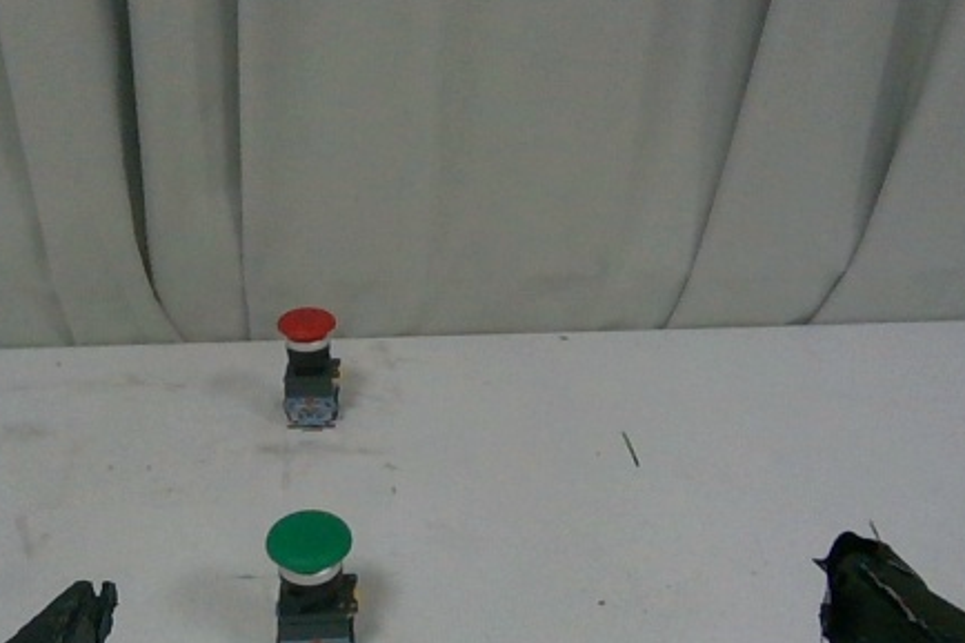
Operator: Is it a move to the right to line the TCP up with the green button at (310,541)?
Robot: No
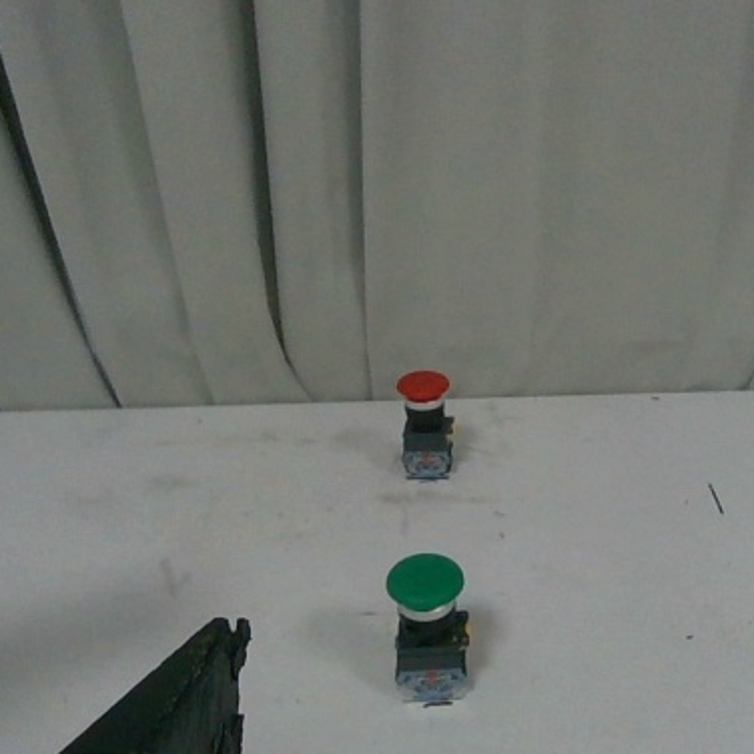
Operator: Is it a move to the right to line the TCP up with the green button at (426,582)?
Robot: No
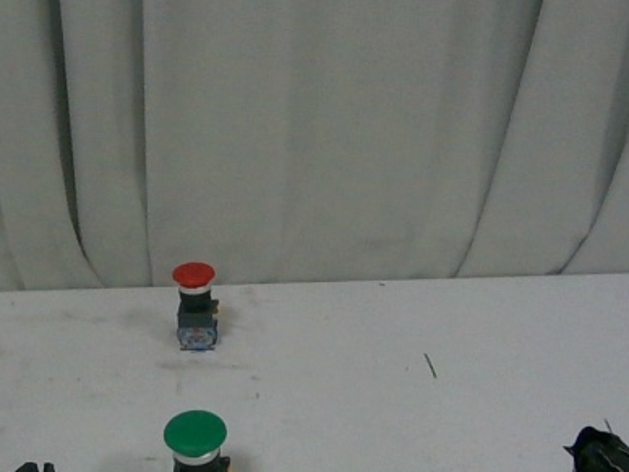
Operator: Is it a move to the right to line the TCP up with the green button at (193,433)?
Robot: No
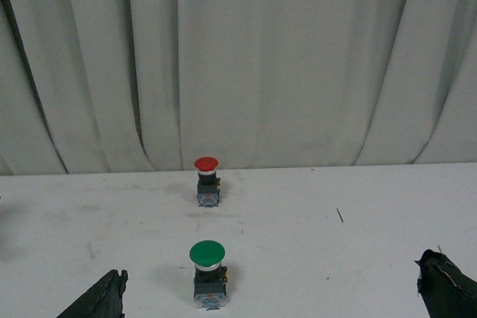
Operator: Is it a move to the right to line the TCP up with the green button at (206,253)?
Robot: No
